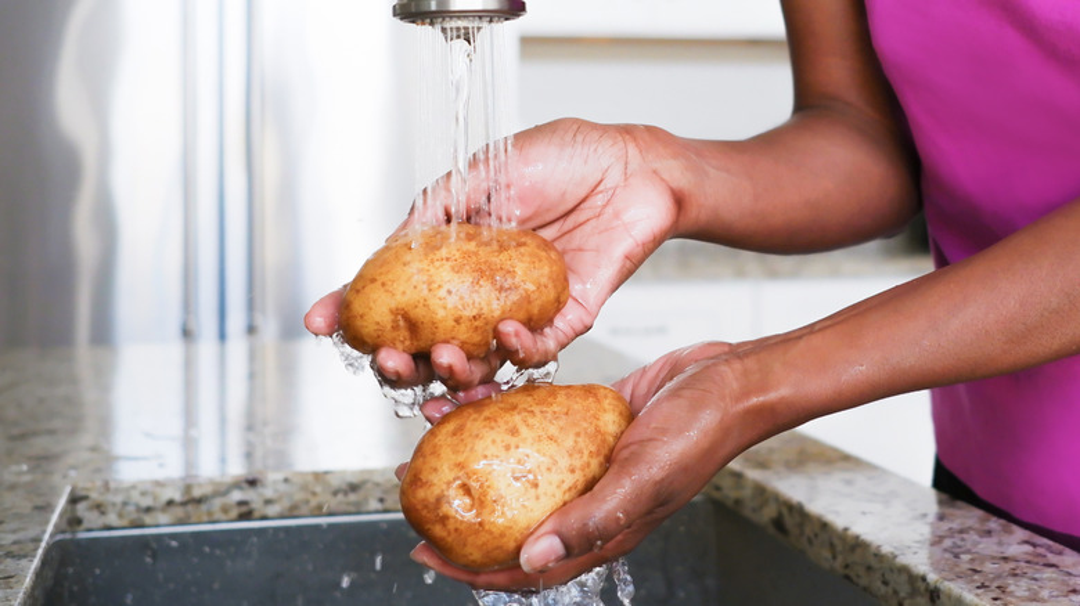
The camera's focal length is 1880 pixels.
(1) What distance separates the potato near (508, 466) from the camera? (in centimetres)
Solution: About 80.4 centimetres.
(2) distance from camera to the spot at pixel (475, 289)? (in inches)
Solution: About 33.7 inches.
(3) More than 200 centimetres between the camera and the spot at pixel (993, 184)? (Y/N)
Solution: N.
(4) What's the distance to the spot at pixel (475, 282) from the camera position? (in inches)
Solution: About 33.8 inches.
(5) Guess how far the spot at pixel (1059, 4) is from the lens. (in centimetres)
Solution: About 85.1 centimetres.
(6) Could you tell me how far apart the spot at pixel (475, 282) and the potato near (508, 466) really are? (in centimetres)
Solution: About 9.7 centimetres.
